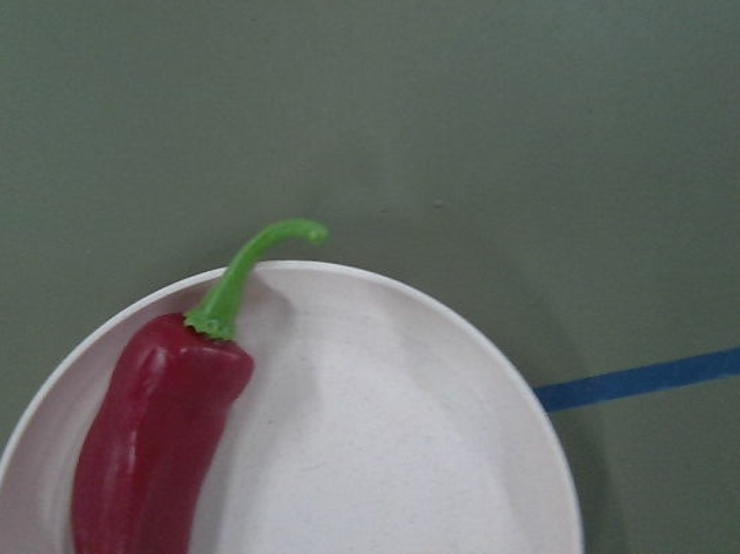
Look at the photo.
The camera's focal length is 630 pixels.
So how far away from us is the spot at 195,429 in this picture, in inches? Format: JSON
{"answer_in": 8.1}

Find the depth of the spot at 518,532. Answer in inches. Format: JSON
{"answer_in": 8.9}

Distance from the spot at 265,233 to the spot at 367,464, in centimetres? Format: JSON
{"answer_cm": 9.2}

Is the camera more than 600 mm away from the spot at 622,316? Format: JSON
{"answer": false}

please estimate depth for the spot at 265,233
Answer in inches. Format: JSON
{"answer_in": 8.9}

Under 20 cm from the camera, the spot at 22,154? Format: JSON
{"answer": false}

